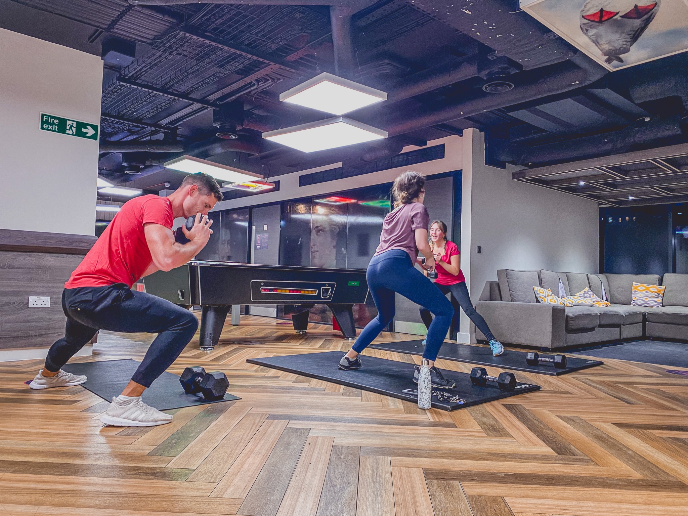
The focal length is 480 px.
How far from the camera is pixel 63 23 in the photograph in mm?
4391

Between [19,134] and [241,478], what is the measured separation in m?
4.05

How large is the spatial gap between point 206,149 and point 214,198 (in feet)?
16.0

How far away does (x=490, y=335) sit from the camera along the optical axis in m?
4.87

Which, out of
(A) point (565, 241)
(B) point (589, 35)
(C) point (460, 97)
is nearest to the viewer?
(B) point (589, 35)

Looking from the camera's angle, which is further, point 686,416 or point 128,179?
point 128,179

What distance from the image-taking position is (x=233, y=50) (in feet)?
13.9

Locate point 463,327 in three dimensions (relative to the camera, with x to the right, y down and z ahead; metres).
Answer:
(1.51, 0.88, 6.07)

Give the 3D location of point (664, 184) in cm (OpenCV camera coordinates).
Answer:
(449, -103, 668)

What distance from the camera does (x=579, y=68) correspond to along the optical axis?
13.1 ft

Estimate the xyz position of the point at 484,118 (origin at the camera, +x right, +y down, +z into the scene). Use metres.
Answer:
(1.76, -1.75, 6.00)

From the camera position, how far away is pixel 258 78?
5.00 metres

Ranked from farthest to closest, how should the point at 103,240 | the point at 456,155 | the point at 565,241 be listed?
the point at 565,241
the point at 456,155
the point at 103,240

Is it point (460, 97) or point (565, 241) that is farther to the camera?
point (565, 241)

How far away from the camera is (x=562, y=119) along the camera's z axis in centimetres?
580

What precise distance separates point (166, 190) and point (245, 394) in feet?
32.0

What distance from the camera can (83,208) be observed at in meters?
4.55

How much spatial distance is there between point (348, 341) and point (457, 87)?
3.17 m

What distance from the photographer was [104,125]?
7094 mm

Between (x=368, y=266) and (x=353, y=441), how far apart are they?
135 centimetres

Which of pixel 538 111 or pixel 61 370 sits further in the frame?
pixel 538 111

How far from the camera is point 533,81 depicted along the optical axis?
4.34 meters

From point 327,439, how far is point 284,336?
4.03 metres
